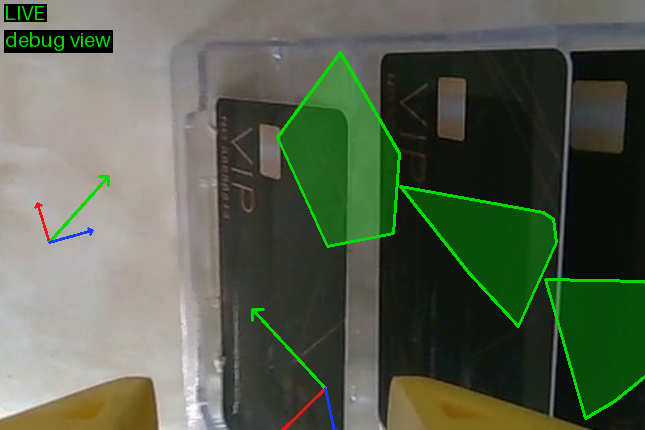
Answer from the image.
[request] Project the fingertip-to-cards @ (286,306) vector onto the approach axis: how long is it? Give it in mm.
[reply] 41
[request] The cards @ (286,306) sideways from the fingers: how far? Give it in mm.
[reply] right 3
